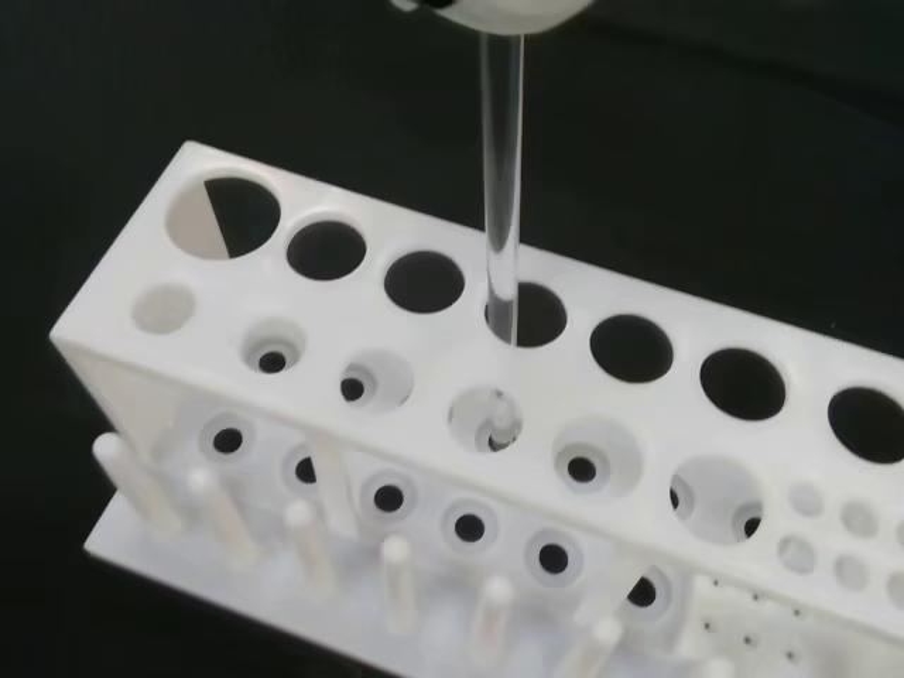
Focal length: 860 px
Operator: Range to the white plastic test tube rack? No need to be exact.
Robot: 208 millimetres
